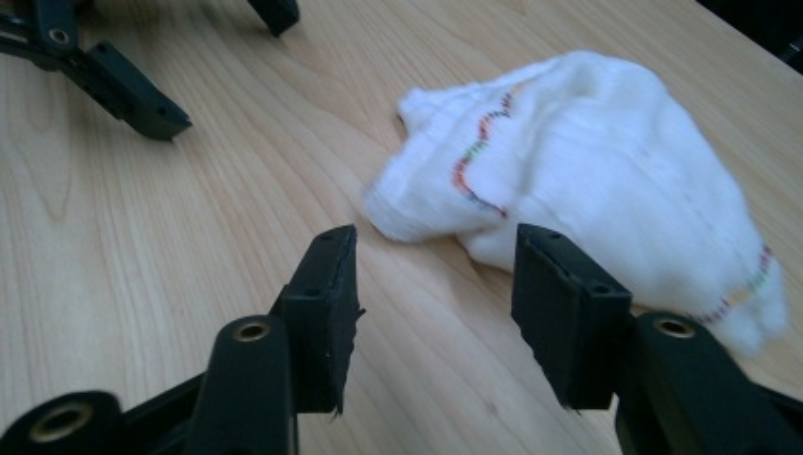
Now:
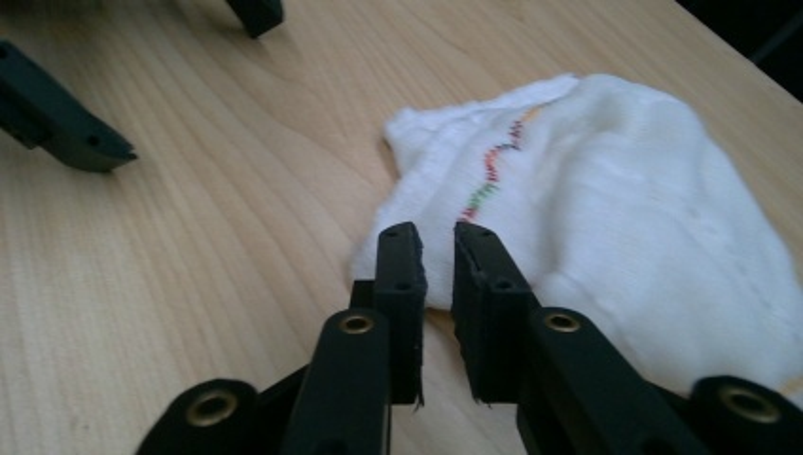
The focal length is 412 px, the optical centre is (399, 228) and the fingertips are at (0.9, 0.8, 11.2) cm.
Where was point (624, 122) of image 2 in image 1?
[595, 88]
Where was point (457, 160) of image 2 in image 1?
[455, 125]
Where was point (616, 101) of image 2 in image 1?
[589, 71]
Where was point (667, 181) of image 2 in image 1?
[627, 130]
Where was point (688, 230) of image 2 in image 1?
[641, 166]
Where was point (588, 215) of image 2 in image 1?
[554, 154]
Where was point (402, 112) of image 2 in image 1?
[412, 92]
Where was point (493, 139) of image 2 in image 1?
[487, 108]
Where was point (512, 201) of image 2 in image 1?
[499, 154]
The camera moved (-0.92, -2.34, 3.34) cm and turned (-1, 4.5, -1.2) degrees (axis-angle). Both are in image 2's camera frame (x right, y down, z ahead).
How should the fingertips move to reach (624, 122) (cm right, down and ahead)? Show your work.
Same point in image 1: (595, 88)
Lens distortion: small
Without the rotation = (595, 88) rotated by (1, -4.5, 1.2) degrees = (561, 88)
Shift in x = 561 − 624 = -63 px
Pixels from centre = 561 − 399 = 162 px
Depth = (focal length × move right − pixels from centre × move ahead) ÷ shift = (412 × (-0.92) − 162 × 3.34) ÷ (-63) = (-379.04 − 541.08) ÷ (-63) = -920.12 ÷ (-63) = 14.6 cm
Right of the camera = (x − centre x) × depth ÷ focal length = (624 − 399) × 14.6 ÷ 412 = 8.0 cm
Down from the camera = (y − centre y) × depth ÷ focal length = (122 − 228) × 14.6 ÷ 412 = -3.8 cm
From the fingertips = (right, down, depth) − fingertips = (8.0, -3.8, 14.6) − (0.9, 0.8, 11.2) = (7.1, -4.6, 3.4) cm
Would the fingertips close on that exact spot? no
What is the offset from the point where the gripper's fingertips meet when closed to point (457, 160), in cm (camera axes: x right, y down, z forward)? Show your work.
Same point in image 1: (455, 125)
Lens distortion: small
Without the rotation = (455, 125) rotated by (1, -4.5, 1.2) degrees = (425, 119)
Shift in y = 119 − 160 = -41 px
Pixels from centre = 119 − 228 = -109 px
Depth = (focal length × move down − pixels from centre × move ahead) ÷ shift = (412 × (-2.34) − (-109) × 3.34) ÷ (-41) = (-964.08 − (-364.06)) ÷ (-41) = -600.02 ÷ (-41) = 14.6 cm
Right of the camera = (x − centre x) × depth ÷ focal length = (457 − 399) × 14.6 ÷ 412 = 2.1 cm
Down from the camera = (y − centre y) × depth ÷ focal length = (160 − 228) × 14.6 ÷ 412 = -2.4 cm
From the fingertips = (right, down, depth) − fingertips = (2.1, -2.4, 14.6) − (0.9, 0.8, 11.2) = (1.2, -3.2, 3.4) cm
Would the fingertips close on that exact spot? no
